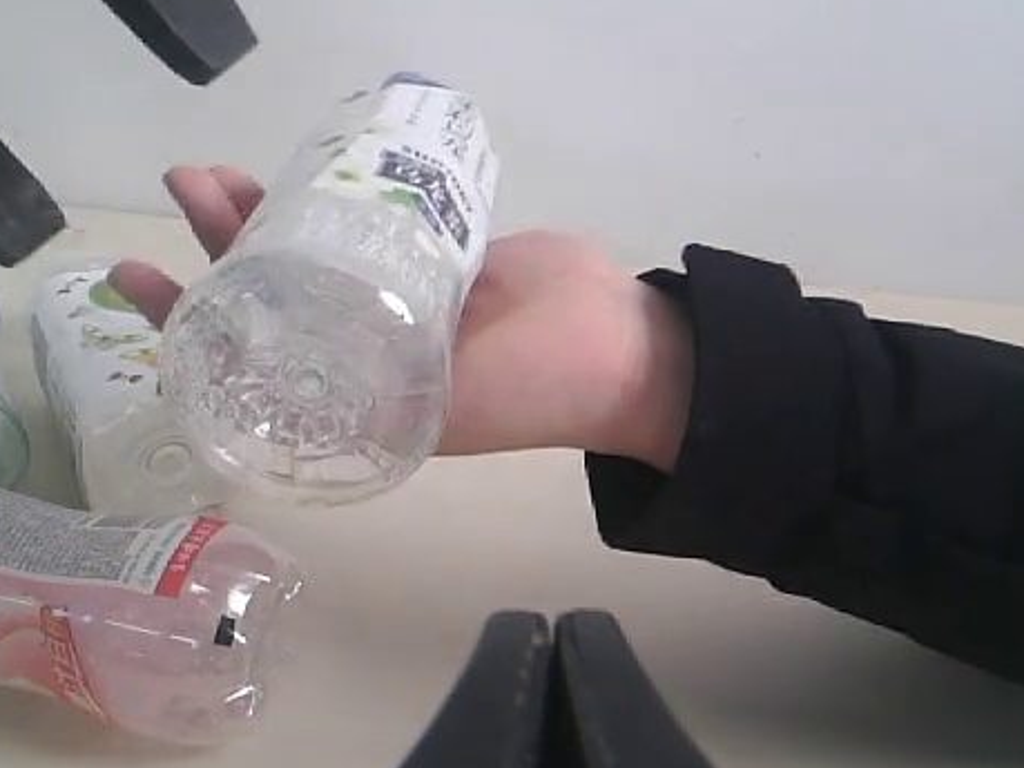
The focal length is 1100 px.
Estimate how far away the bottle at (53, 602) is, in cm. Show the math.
Actual size ~ 4.9 cm
Opposite edges: (37, 690), (71, 510)
Size in the image = sqrt((71 - 37)**2 + (690 - 510)**2) = 183 px
Distance from the camera = focal length * actual size / size in the image = 1100 * 4.9 / 183 = 29.5 cm
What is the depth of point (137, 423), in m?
0.372
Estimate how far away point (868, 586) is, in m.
0.293
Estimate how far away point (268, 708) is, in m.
0.350
